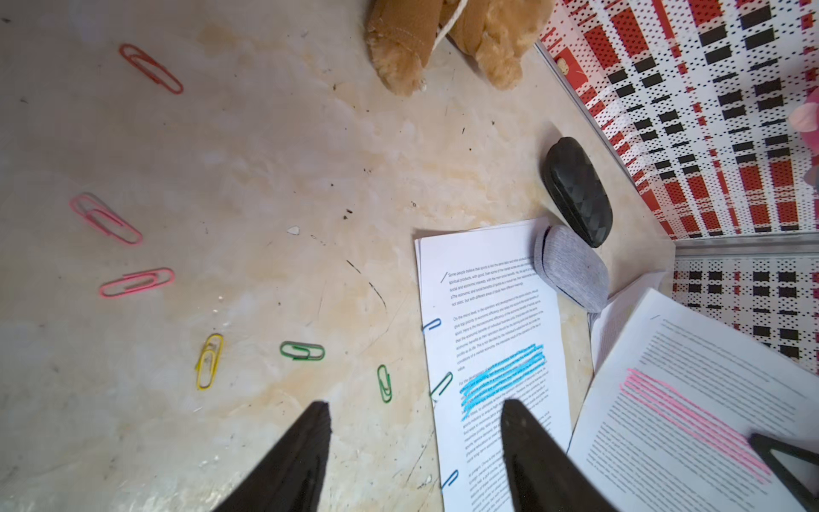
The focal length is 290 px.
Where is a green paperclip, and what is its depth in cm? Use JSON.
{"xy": [297, 347], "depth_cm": 18.8}
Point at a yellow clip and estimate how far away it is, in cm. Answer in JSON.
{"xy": [211, 347], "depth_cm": 16.3}
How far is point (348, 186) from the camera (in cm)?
21.3
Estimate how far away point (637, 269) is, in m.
0.533
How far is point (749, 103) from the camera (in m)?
0.406
